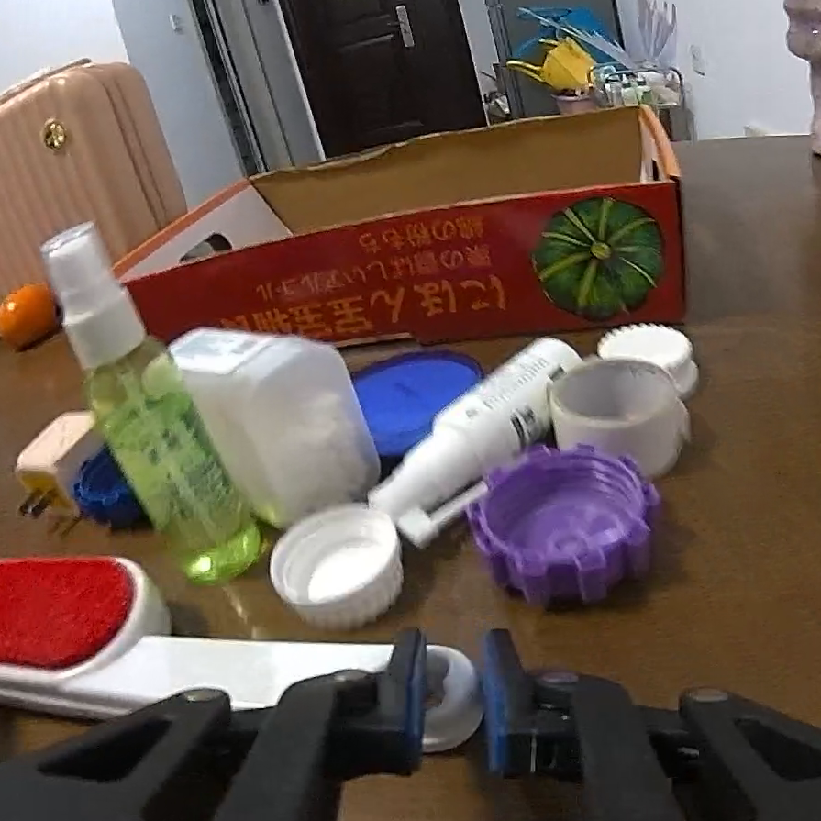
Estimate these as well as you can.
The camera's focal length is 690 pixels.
- Which way should the camera pan to push the white cap @ <100, 318> out of the frame as quickly as possible: right or left?
- right
- Which side of the purple lid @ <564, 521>, right or left from the camera's view, is nearer to the white cap @ <100, 318> for a hand to reach in?
- left
